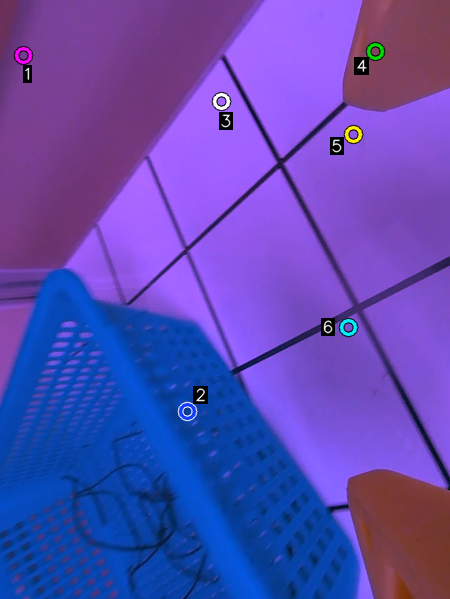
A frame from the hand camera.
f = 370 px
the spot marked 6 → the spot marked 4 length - 0.153 m
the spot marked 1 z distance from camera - 0.257 m
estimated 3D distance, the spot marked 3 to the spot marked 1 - 0.143 m
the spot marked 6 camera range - 0.206 m
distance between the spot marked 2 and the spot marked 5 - 0.170 m
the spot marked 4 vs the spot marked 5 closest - The spot marked 4
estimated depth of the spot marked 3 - 0.253 m
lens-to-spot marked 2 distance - 0.192 m
